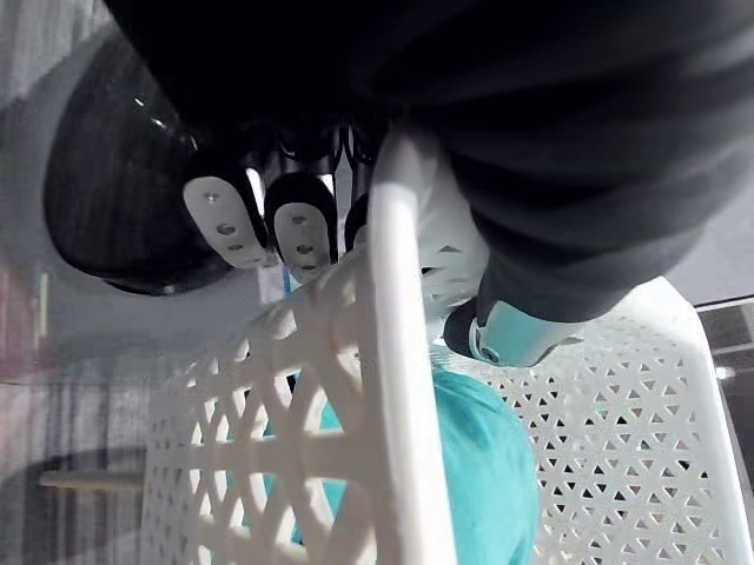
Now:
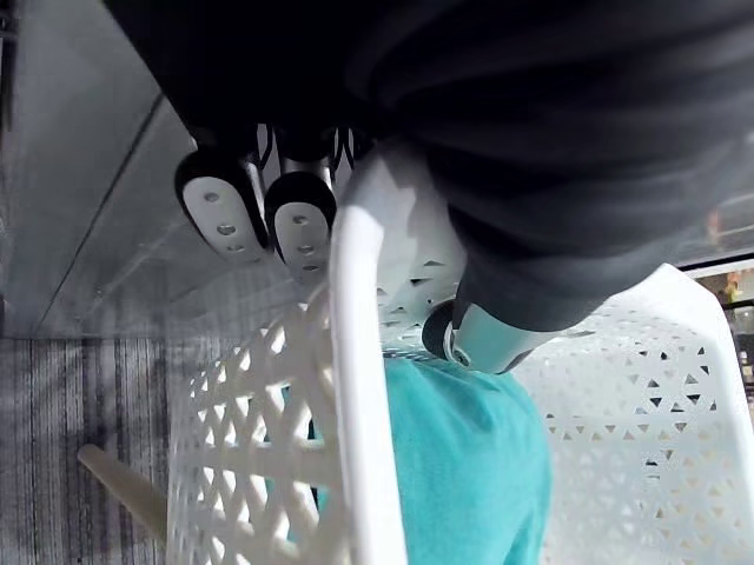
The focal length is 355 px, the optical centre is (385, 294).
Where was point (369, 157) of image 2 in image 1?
on the gripper
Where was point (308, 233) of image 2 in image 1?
on the gripper
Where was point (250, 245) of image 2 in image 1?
on the gripper
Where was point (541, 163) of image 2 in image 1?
on the gripper
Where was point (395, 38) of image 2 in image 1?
on the gripper
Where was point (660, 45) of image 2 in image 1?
on the gripper
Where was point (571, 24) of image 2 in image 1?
on the gripper
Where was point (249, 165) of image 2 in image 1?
on the gripper
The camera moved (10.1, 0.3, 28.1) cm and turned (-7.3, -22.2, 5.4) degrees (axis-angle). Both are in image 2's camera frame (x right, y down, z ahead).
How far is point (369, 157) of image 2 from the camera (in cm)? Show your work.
In image 1: it moves with the camera, so can't triangulate
Depth by eye ≈ 7.2 cm
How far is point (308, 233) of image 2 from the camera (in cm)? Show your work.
In image 1: it moves with the camera, so can't triangulate
Depth by eye ≈ 10.0 cm
